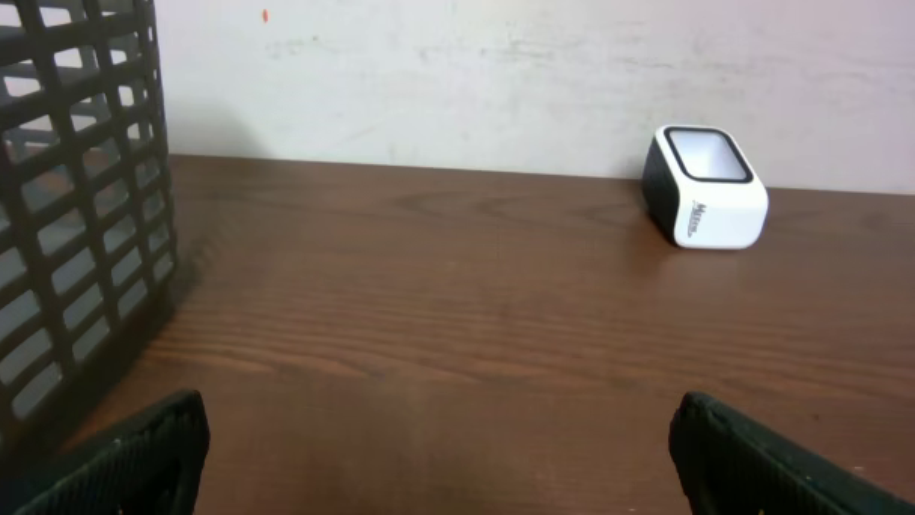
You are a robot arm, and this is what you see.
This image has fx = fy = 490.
the basket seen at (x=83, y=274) L/R of the fingertips - Left
forward reach from the jaw tips to the basket - 15 cm
